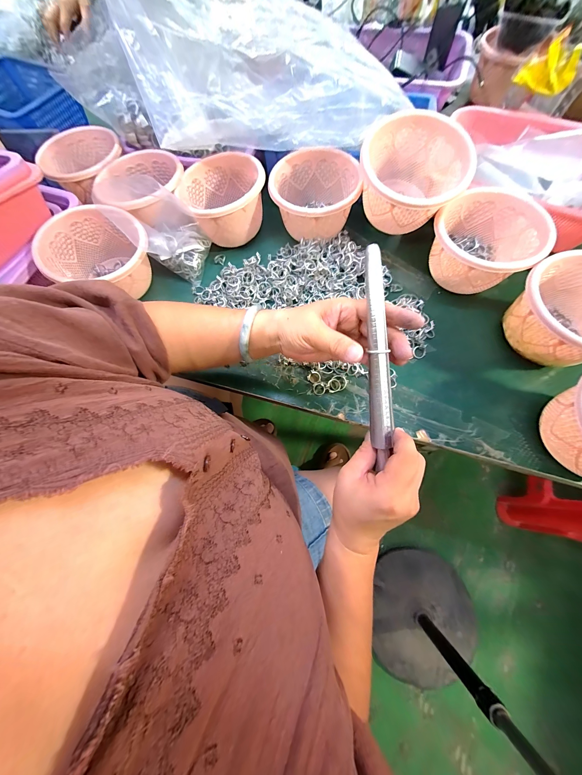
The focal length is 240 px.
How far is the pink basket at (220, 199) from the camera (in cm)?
42.8
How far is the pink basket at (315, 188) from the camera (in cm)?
42.3
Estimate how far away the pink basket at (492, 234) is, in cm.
37.5
